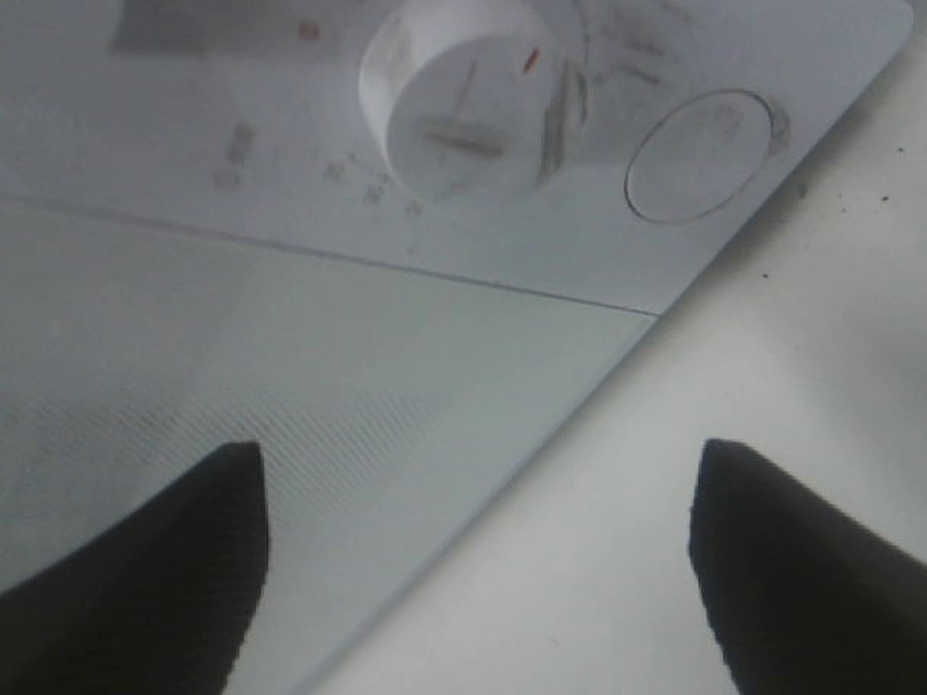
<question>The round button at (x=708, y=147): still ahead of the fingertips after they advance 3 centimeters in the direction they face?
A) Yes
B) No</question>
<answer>A</answer>
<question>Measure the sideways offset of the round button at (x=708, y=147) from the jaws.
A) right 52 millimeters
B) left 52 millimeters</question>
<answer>A</answer>
